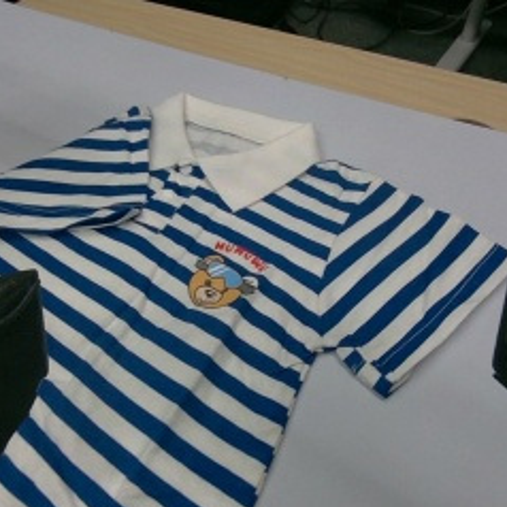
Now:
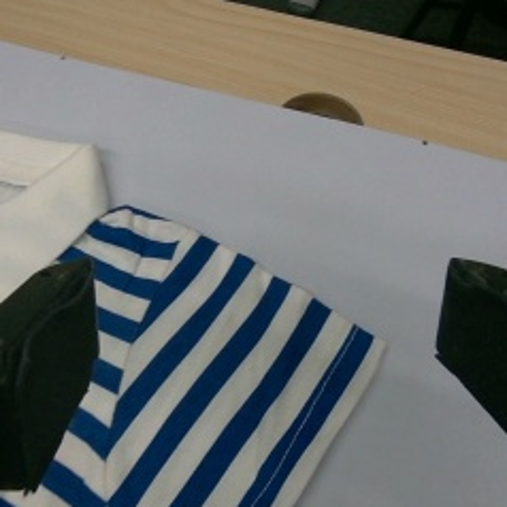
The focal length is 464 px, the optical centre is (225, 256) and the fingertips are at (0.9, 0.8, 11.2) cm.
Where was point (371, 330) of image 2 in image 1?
out of view
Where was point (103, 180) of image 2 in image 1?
[317, 144]
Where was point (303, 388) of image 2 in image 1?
[457, 274]
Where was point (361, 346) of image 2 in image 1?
[500, 256]
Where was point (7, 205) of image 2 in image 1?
[255, 151]
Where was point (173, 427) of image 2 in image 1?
[365, 284]
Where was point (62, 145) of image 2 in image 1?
[291, 123]
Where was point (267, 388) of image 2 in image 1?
[431, 272]
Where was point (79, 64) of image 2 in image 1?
[297, 83]
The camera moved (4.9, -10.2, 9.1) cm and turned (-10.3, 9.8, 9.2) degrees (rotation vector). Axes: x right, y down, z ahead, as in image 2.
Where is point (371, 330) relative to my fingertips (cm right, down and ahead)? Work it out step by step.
In image 1: out of view, so can't triangulate
Estimated depth ≈ 18.3 cm
Right of the camera = (x - centre x) · depth / focal length = (371 - 225) · 18.3 / 464 = 5.8 cm
Down from the camera = (y - centre y) · depth / focal length = (330 - 256) · 18.3 / 464 = 2.9 cm
Offset = (right, down, depth) - fingertips = (5.8, 2.9, 18.3) - (0.9, 0.8, 11.2) = (4.9, 2.1, 7.1) cm
Would closing now pinch that exact spot? no
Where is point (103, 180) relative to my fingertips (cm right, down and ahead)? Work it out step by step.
In image 1: (317, 144)
Lens distortion: small
Corrected for the turn = (317, 144) rotated by (10.3, -9.8, -9.2) degrees = (213, 46)
Disparity in y = 46 - 180 = -134 px
Pixels from centre = 46 - 256 = -210 px
Depth = (focal length · move down - pixels from centre · move ahead) / disparity = (464 · (-10.2) - (-210) · 9.1) / (-134) = (-4732.8 - (-1911)) / (-134) = -2821.8 / (-134) = 21.1 cm
Right of the camera = (x - centre x) · depth / focal length = (103 - 225) · 21.1 / 464 = -5.5 cm
Down from the camera = (y - centre y) · depth / focal length = (180 - 256) · 21.1 / 464 = -3.5 cm
Offset = (right, down, depth) - fingertips = (-5.5, -3.5, 21.1) - (0.9, 0.8, 11.2) = (-6.4, -4.3, 9.9) cm
Would closing now pinch that exact spot? no
